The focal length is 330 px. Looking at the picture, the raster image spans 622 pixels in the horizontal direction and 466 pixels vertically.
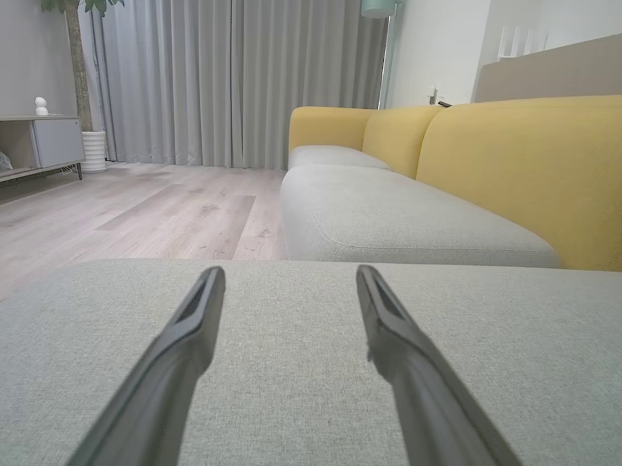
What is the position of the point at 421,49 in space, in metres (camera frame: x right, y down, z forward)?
(0.797, -1.329, 2.478)

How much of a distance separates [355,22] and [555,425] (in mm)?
3744

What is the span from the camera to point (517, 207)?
3.135 feet

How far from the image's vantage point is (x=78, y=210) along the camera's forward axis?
5.840 ft

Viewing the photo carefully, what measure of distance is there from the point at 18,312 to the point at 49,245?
1307mm

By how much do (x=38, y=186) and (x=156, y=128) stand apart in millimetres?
1438

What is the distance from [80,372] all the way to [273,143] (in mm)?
3486

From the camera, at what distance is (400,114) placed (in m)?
1.992

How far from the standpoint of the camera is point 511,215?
979mm

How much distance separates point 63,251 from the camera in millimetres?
1264

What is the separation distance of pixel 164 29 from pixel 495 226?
3.564 metres

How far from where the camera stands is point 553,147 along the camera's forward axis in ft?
2.795

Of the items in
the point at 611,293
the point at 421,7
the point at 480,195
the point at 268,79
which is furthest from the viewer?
the point at 268,79

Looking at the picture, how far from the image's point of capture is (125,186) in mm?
2396

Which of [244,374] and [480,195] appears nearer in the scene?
[244,374]

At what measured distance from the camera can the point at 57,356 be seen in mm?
243

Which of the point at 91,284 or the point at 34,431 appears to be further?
the point at 91,284

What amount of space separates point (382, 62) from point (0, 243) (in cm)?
340.9

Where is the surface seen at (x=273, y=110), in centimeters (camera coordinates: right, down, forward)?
(-38.8, -126.3, 344.9)

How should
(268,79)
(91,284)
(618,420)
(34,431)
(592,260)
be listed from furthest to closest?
(268,79) → (592,260) → (91,284) → (618,420) → (34,431)

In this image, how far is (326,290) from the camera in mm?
380

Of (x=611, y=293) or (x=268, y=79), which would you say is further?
(x=268, y=79)

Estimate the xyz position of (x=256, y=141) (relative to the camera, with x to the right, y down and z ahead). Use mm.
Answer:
(-585, -968, 3522)
